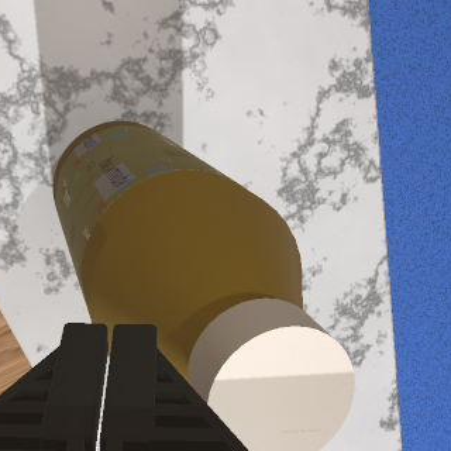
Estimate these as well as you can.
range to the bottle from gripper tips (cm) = 2.7
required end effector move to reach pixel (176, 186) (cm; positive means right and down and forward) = 1.2, -0.4, 5.2
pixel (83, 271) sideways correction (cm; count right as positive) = -1.3
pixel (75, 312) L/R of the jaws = left
